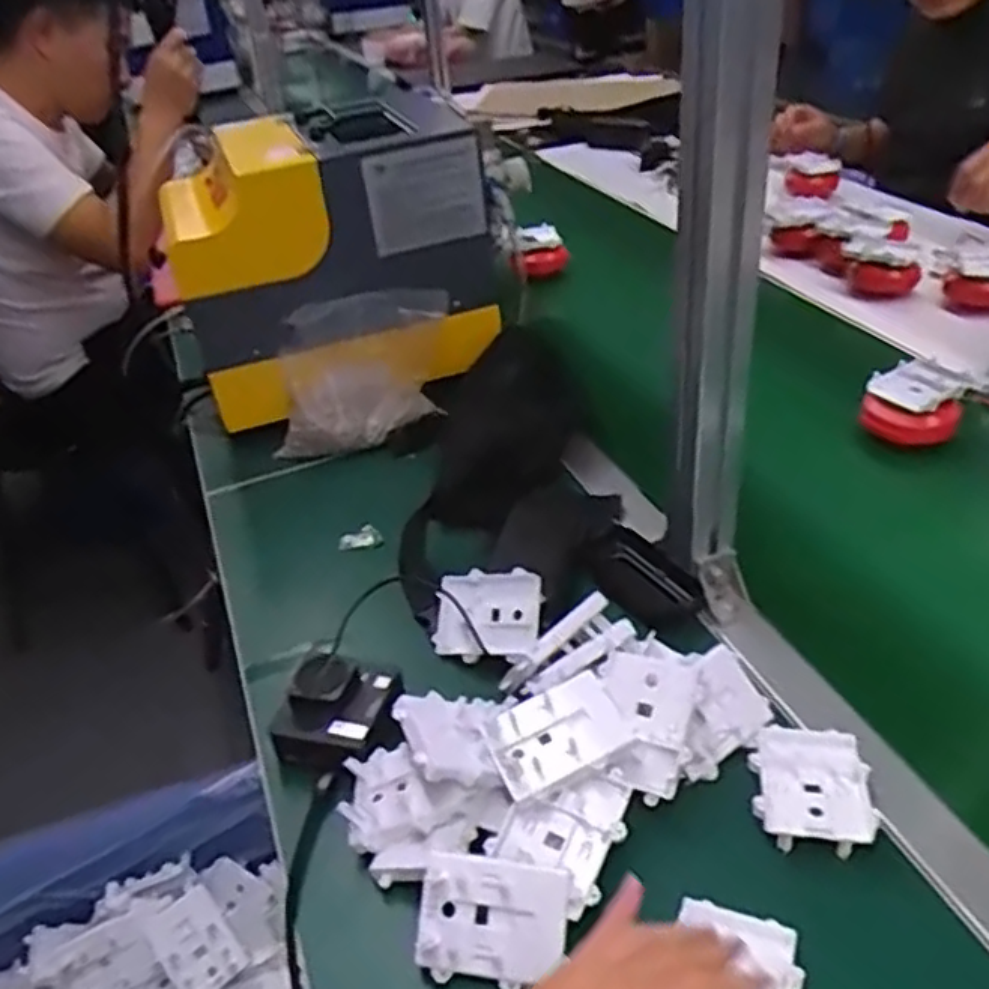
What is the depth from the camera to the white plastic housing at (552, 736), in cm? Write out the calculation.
Opposite edges: (495, 766), (616, 707)
Real size across the view: about 8.4 cm
Size in the image = sqrt((616 - 495)^2 + (766 - 707)^2) = 135 px
Focal length: about 880 px
Distance from the camera = focal length * real size / size in the image = 880 * 8.4 / 135 = 54.8 cm
